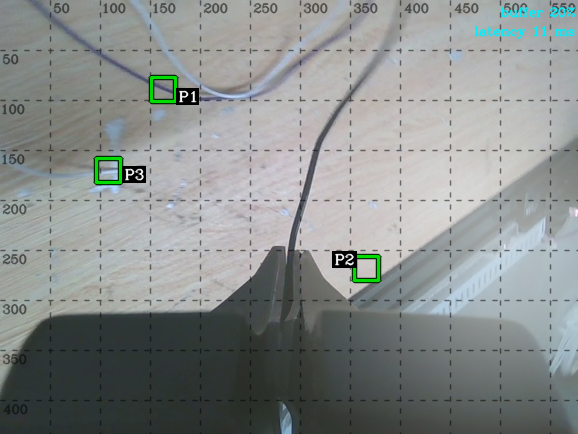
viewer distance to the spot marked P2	32 cm
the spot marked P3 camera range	19 cm
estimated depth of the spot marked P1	18 cm
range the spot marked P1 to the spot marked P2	23 cm
